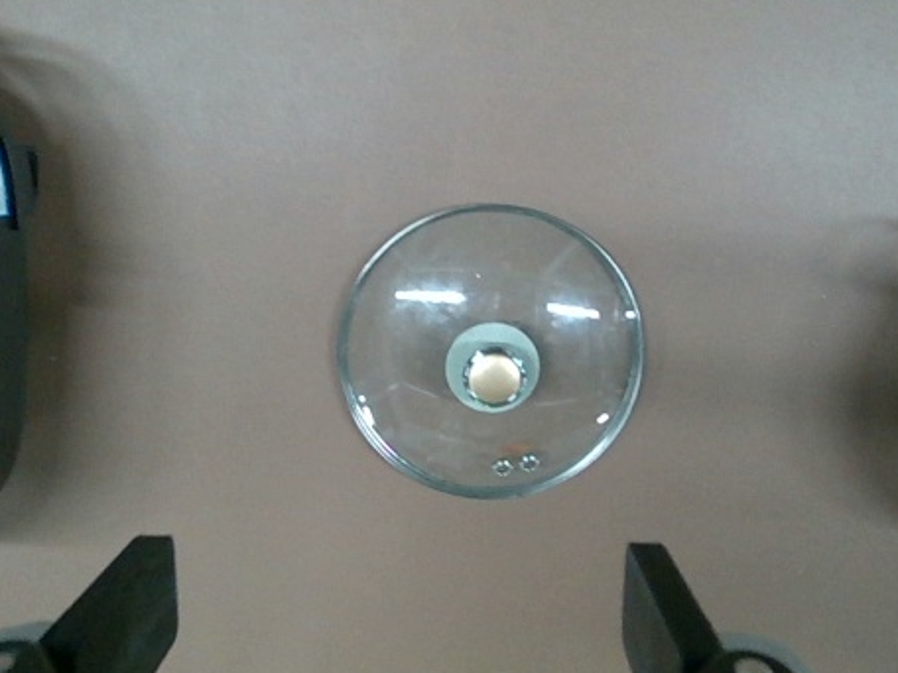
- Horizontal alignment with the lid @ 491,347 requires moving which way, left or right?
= right
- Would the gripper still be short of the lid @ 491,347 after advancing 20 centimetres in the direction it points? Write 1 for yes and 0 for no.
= 1
